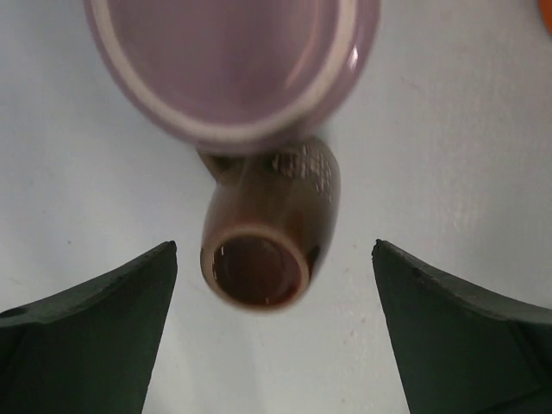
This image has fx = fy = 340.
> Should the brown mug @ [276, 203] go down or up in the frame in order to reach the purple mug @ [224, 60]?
up
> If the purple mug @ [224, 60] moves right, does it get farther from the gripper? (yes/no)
No.
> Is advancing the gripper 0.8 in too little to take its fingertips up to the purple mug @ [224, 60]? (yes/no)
No.
